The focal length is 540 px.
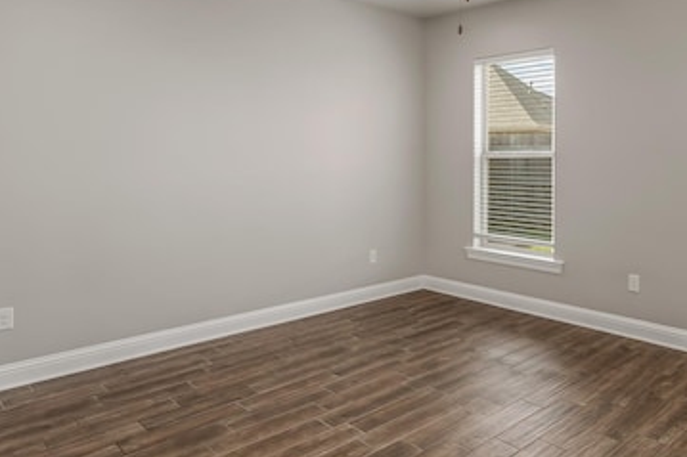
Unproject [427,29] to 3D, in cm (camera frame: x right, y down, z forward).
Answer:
(87, -205, 533)

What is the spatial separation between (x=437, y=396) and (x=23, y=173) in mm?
2776

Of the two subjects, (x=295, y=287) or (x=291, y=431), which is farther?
(x=295, y=287)

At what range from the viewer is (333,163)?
488cm

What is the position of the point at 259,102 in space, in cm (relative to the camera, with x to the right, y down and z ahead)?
(-65, -103, 441)

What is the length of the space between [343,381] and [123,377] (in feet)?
4.46

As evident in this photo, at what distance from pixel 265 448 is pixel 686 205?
122 inches

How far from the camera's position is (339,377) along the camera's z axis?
139 inches

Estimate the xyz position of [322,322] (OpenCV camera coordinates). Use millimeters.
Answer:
(-136, 742, 4645)

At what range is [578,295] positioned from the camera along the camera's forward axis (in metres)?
4.29

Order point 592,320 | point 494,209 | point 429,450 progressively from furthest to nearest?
point 494,209 > point 592,320 > point 429,450

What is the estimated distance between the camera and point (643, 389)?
3087 mm

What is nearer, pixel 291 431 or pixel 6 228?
pixel 291 431

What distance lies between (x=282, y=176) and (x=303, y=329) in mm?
1241

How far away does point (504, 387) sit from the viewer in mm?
3226

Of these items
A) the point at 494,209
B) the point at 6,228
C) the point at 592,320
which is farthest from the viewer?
the point at 494,209

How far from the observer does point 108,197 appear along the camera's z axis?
385 cm

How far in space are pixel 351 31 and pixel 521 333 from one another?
299 cm

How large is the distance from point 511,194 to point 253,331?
2.51 meters

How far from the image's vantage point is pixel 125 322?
4.02 metres

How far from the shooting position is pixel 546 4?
166 inches

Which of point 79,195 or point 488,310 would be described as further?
point 488,310

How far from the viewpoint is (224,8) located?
13.6 ft
